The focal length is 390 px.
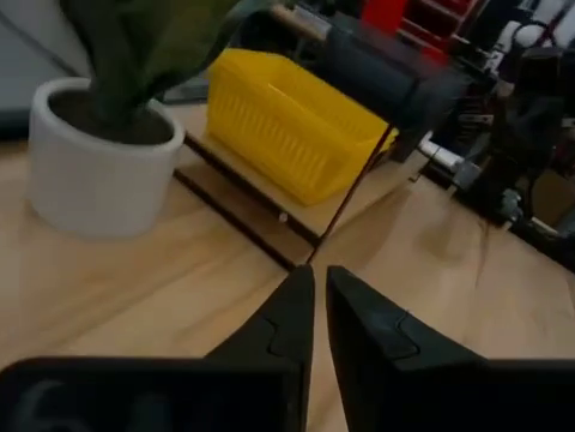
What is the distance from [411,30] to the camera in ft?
11.807

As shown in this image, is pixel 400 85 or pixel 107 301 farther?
pixel 400 85

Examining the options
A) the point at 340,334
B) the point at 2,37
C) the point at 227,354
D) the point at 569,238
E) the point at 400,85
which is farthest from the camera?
the point at 2,37

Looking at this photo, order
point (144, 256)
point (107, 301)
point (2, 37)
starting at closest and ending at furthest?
1. point (107, 301)
2. point (144, 256)
3. point (2, 37)

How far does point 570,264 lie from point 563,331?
0.821 ft

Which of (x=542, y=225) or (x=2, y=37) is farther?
(x=2, y=37)

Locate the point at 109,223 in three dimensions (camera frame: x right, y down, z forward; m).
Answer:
(-0.123, 0.005, 0.269)

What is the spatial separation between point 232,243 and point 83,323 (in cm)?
13.8

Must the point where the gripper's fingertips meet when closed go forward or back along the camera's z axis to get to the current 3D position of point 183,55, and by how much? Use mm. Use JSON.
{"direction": "forward", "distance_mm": 117}

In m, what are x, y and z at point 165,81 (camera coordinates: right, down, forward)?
(-0.076, -0.084, 0.243)

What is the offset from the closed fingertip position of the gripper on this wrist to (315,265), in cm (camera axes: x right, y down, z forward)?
(1.5, 2.6, 24.8)

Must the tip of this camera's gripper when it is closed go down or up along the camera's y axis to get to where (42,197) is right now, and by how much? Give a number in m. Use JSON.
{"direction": "up", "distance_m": 0.032}

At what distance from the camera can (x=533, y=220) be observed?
710 mm

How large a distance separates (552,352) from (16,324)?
48.9 cm

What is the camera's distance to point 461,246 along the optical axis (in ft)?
1.746

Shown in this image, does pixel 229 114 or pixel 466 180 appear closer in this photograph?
pixel 229 114

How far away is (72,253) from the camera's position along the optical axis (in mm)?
253

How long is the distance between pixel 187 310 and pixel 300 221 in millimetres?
112

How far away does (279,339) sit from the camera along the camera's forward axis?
0.212ft

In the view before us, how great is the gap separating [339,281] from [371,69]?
0.478 metres

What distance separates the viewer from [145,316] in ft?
0.791

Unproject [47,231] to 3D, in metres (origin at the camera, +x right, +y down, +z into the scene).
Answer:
(-0.161, 0.010, 0.258)

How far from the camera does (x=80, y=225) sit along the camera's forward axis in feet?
0.862

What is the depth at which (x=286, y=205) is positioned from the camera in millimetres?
325

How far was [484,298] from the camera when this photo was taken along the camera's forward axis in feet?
1.461

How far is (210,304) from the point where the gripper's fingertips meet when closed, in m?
0.178

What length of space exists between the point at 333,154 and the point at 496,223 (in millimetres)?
507
